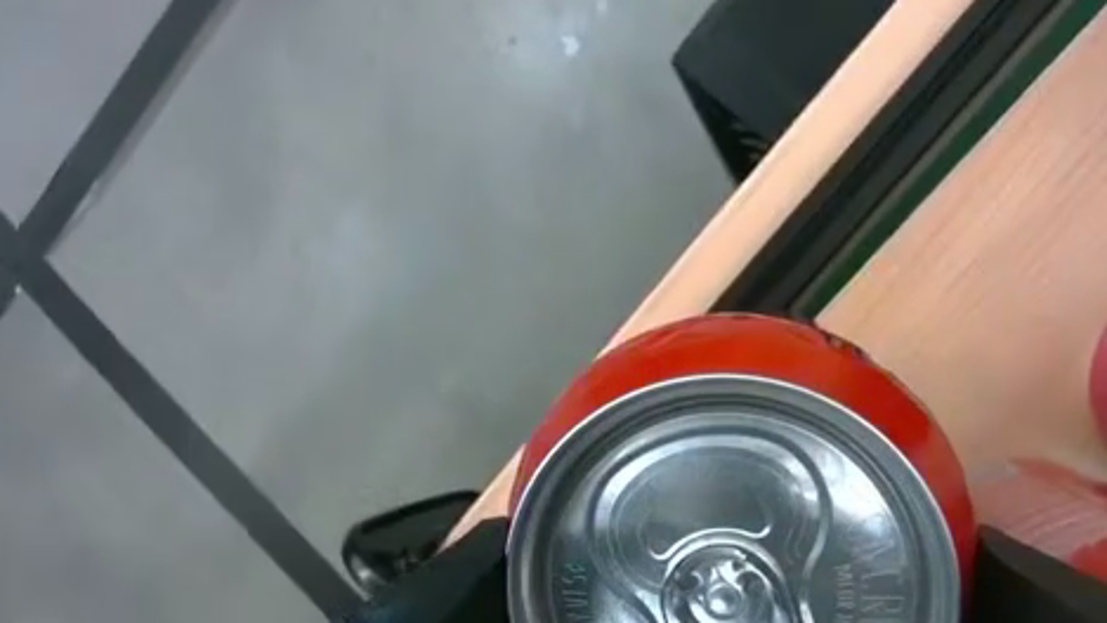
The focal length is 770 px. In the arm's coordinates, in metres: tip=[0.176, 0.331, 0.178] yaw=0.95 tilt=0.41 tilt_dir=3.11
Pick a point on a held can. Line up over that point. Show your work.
Held can: at (735, 584)
Going straight down, the gripper lands at: (740, 556)
Gap right in the image ≈ 0.003 m
Gap up in the image ≈ 0.001 m
Image right, in the arm's axes = (cos(yaw), sin(yaw)) = (cos(0.95), sin(0.95)) = (0.582, 0.813)
Image up, in the arm's axes = (-sin(yaw), cos(yaw)) = (-0.813, 0.582)
Move = gap right * image right + gap up * image up = 0.003 * (0.582, 0.813) + 0.001 * (-0.813, 0.582) = (0.001, 0.003) m
Goal = tip + move = (0.176, 0.331) + (0.001, 0.003) = (0.177, 0.334) m
Distance to move = sqrt(0.001^2 + 0.003^2) = 0.003 m
Lined up before moving (within 0.02 m)? 0.003 < 0.02, so yes
